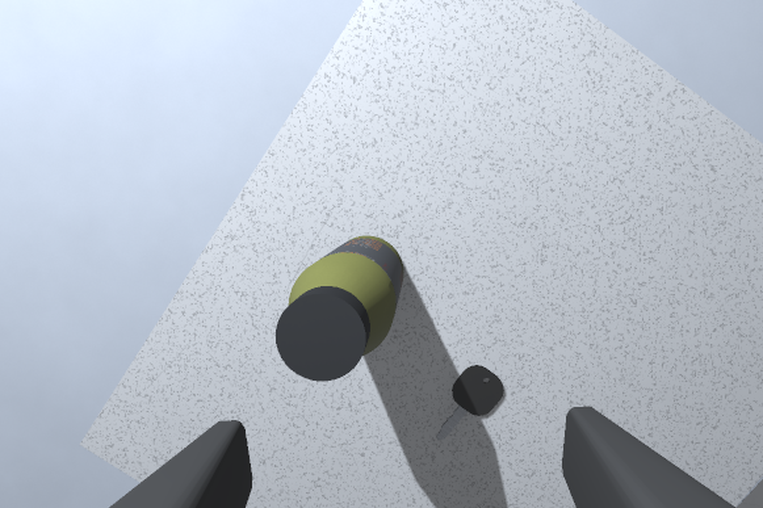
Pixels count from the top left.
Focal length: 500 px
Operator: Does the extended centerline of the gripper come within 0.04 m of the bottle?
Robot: Yes
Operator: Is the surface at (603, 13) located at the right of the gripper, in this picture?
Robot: Yes
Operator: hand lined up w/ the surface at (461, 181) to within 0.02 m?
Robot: No
